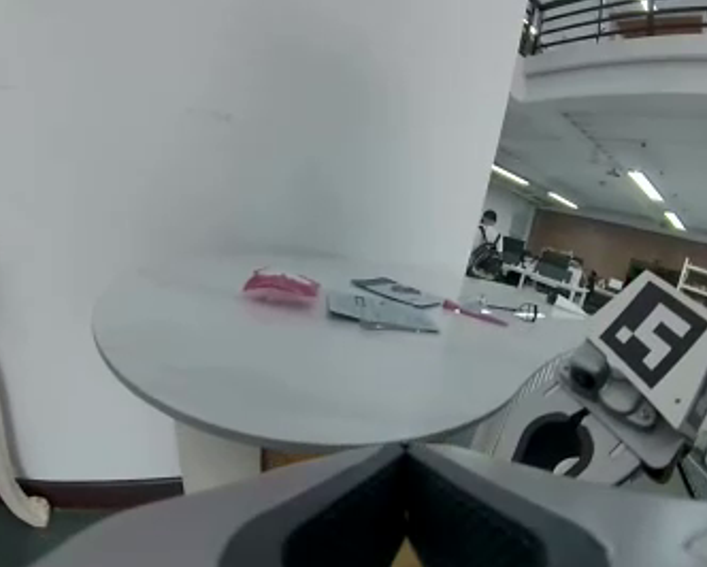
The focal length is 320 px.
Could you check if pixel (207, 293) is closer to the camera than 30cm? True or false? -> False
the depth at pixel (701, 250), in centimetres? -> About 368.8cm.
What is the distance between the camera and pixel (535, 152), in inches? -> The depth is 164.8in.
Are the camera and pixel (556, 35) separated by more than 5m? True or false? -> False
